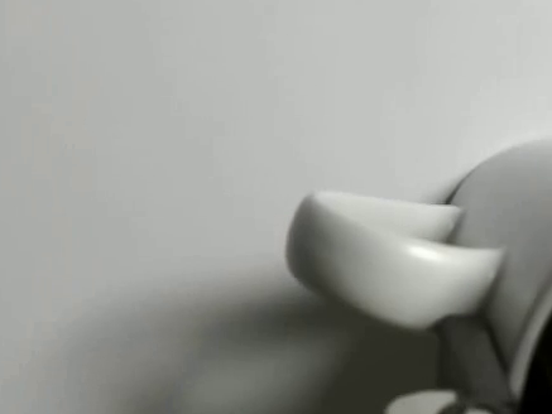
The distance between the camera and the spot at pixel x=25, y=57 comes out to 25.6 cm.
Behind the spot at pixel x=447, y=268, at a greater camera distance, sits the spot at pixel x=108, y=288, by 9.4 cm.
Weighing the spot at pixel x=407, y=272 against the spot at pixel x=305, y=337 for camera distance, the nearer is the spot at pixel x=407, y=272.
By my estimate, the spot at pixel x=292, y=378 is 26.9 cm from the camera.
